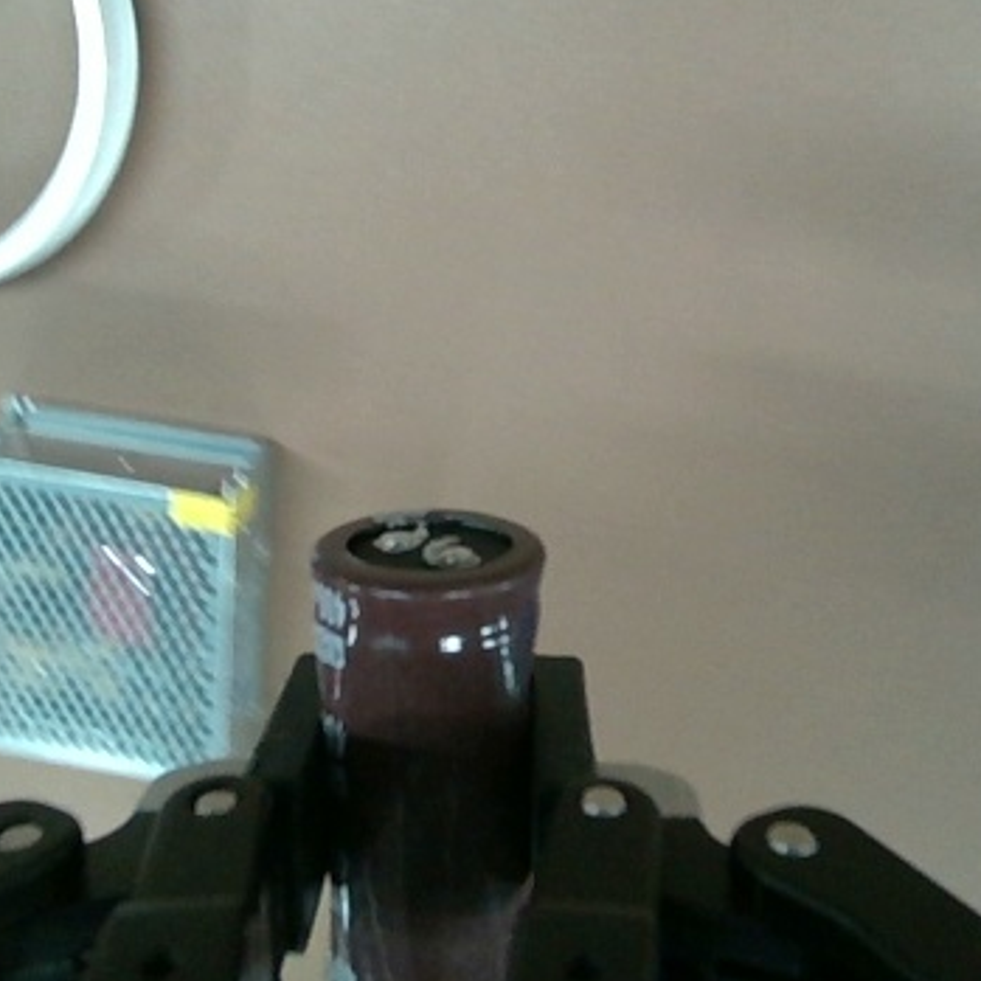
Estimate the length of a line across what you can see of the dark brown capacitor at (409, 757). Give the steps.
Actual size: about 2.3 cm
Opposite edges: (338, 757), (532, 757)
Size in the image = 532 - 338 = 194 px
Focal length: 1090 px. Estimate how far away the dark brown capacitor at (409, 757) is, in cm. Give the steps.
Depth = focal length * actual size / size in the image = 1090 * 2.3 / 194 = 12.9 cm
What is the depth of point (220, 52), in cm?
33.4
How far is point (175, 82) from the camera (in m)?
0.34
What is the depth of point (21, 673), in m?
0.37
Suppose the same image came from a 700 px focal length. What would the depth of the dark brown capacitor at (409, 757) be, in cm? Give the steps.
Depth = focal length * actual size / size in the image = 700 * 2.3 / 194 = 8.3 cm
